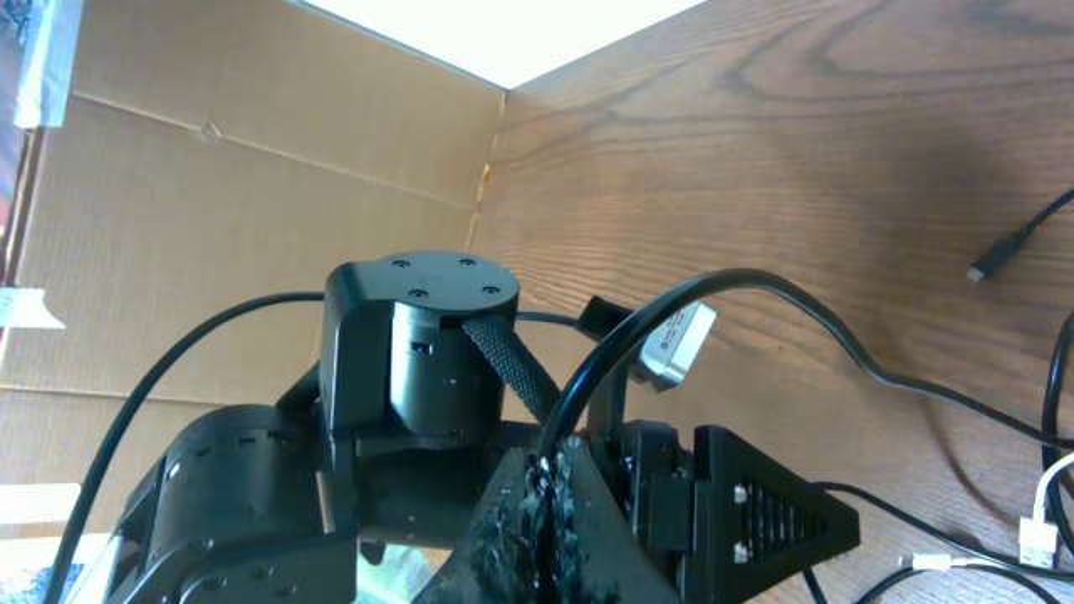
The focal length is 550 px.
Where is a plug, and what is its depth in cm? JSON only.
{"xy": [1037, 534], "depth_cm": 27.2}
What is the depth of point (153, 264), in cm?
73.9
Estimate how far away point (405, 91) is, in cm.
86.5
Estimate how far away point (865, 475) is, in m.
0.349
